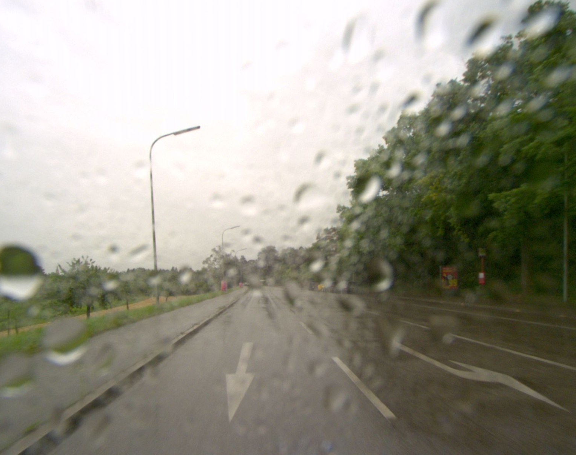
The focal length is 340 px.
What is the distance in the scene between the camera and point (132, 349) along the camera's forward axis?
7374 mm

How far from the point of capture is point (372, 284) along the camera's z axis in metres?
46.1

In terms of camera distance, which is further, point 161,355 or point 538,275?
point 538,275

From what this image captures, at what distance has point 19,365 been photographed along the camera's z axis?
5578mm

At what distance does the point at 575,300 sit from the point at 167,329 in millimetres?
18587

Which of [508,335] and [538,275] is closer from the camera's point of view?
[508,335]

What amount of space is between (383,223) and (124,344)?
23.2 meters

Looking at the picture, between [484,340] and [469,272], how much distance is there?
895 inches

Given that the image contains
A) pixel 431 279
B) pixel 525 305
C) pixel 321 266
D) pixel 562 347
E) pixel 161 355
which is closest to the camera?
pixel 161 355

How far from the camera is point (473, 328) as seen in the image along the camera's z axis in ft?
34.6

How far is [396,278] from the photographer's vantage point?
44608 millimetres

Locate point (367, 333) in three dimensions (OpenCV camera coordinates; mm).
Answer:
(2328, 3147, 10073)

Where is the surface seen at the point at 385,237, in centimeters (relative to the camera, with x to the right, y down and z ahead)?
(827, 104, 3072)

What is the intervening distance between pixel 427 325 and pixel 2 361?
11413 mm

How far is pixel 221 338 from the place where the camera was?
9689 millimetres

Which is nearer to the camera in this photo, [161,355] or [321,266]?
[161,355]

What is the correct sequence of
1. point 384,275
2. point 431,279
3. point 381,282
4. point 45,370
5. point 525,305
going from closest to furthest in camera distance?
point 45,370 → point 525,305 → point 431,279 → point 384,275 → point 381,282

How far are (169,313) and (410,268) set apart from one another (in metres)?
34.6

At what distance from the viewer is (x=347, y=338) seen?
9146 millimetres

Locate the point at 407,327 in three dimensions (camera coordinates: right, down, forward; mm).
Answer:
(3814, 3223, 11064)

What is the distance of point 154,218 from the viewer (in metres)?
16.0

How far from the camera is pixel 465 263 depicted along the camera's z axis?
28887 millimetres

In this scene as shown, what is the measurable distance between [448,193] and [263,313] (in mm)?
12631
